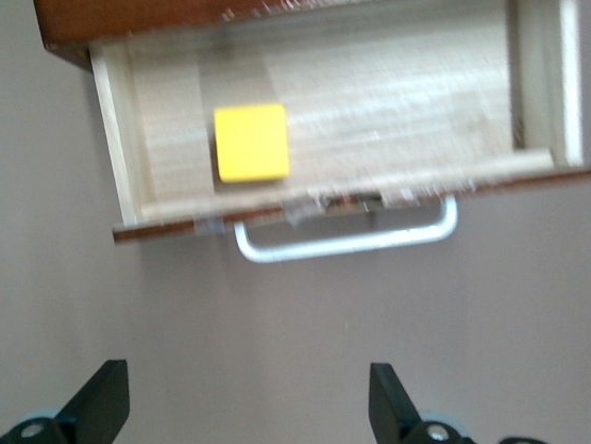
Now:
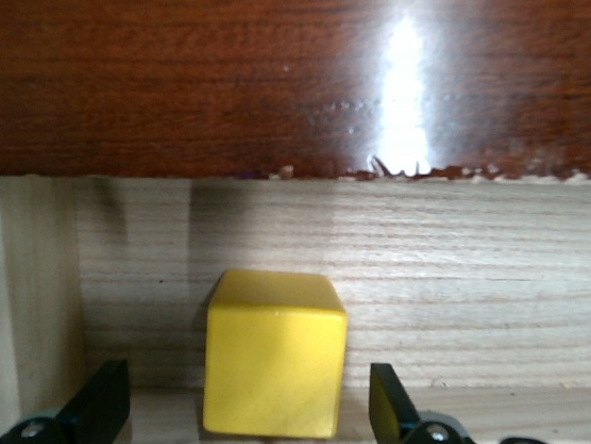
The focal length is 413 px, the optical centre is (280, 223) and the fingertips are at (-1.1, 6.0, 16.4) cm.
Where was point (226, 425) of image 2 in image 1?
[232, 174]
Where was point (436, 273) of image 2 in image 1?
[347, 101]
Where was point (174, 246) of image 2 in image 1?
[194, 107]
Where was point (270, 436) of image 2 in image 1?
[255, 179]
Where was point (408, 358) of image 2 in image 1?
[340, 155]
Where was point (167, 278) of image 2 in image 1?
[192, 127]
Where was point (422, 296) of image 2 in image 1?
[341, 116]
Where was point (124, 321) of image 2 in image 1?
[172, 157]
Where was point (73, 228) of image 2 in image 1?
[138, 106]
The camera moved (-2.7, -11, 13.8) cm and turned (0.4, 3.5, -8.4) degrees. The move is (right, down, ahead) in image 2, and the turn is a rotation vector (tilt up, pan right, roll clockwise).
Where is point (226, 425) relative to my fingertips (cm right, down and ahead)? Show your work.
In image 1: (232, 174)
Lens distortion: small
Without the rotation = (232, 174) rotated by (-0.4, -3.5, 8.4) degrees = (214, 168)
Disparity in y = 168 − 425 = -257 px
Pixels from centre = 168 − 223 = -55 px
Depth = (focal length × move down − pixels from centre × move ahead) / disparity = (413 × (-11) − (-55) × 13.8) / (-257) = (-4543 − (-759)) / (-257) = -3784 / (-257) = 14.7 cm
Right of the camera = (x − centre x) × depth / focal length = (226 − 280) × 14.7 / 413 = -1.9 cm
Down from the camera = (y − centre y) × depth / focal length = (425 − 223) × 14.7 / 413 = 7.2 cm
From the fingertips = (right, down, depth) − fingertips = (-1.9, 7.2, 14.7) − (-1.1, 6.0, 16.4) = (-0.8, 1.2, -1.7) cm
Would the fingertips close on that exact spot? maybe
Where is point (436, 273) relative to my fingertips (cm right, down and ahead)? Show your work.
In image 1: (347, 101)
Lens distortion: small
Without the rotation = (347, 101) rotated by (-0.4, -3.5, 8.4) degrees = (338, 114)
Disparity in y = 114 − 273 = -159 px
Pixels from centre = 114 − 223 = -109 px
Depth = (focal length × move down − pixels from centre × move ahead) / disparity = (413 × (-11) − (-109) × 13.8) / (-159) = (-4543 − (-1504.2)) / (-159) = -3038.8 / (-159) = 19.1 cm
Right of the camera = (x − centre x) × depth / focal length = (436 − 280) × 19.1 / 413 = 7.2 cm
Down from the camera = (y − centre y) × depth / focal length = (273 − 223) × 19.1 / 413 = 2.3 cm
From the fingertips = (right, down, depth) − fingertips = (7.2, 2.3, 19.1) − (-1.1, 6.0, 16.4) = (8.3, -3.7, 2.7) cm
Would the fingertips close on that exact spot? no
